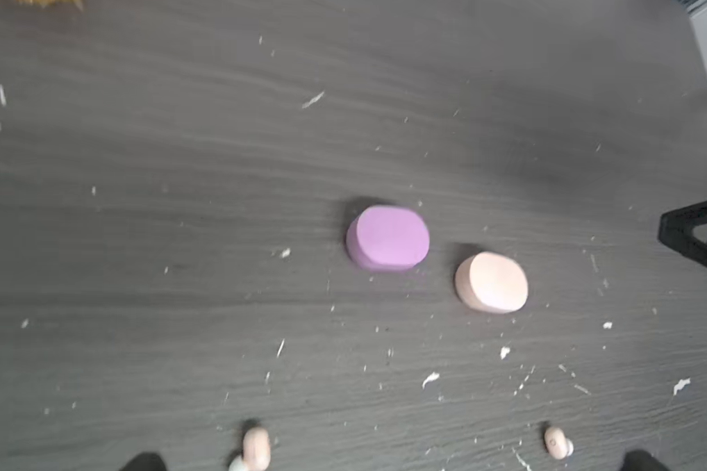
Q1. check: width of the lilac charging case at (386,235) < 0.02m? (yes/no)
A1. No

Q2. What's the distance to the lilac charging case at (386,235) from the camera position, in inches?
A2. Approximately 12.9in.

